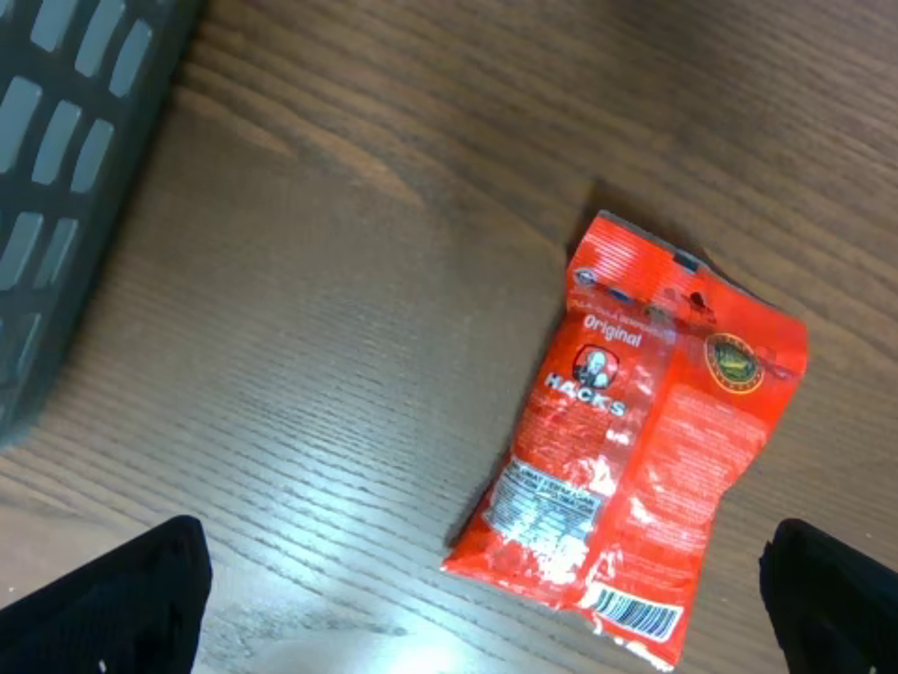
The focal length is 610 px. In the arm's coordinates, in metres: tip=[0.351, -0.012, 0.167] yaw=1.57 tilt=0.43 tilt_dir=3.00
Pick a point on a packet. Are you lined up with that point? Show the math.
Packet: at (674, 362)
Spot straight below the gripper: (453, 399)
Error right in the picture ~ 0.088 m
Error up in the picture ~ 0.020 m
Picture right, in the arm's axes = (cos(yaw), sin(yaw)) = (cos(1.57), sin(1.57)) = (0.001, 1.000)
Picture up, in the arm's axes = (-sin(yaw), cos(yaw)) = (-1.000, 0.001)
Move = error right * picture right + error up * picture up = 0.088 * (0.001, 1.000) + 0.020 * (-1.000, 0.001) = (-0.020, 0.088) m
Target = tip + move = (0.351, -0.012) + (-0.020, 0.088) = (0.331, 0.076) m
Distance to move = sqrt((-0.020)**2 + 0.088**2) = 0.090 m
Lined up (within 0.02 m)? 0.090 >= 0.02, so no
